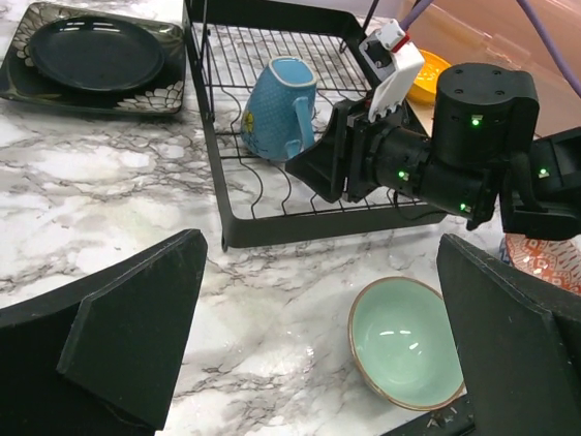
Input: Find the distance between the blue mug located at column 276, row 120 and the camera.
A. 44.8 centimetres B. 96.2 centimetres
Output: A
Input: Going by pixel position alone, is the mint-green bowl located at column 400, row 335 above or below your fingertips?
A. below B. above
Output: A
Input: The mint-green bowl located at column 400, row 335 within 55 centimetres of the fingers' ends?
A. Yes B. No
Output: A
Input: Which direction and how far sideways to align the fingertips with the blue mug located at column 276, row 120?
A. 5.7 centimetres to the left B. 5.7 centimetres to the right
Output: A
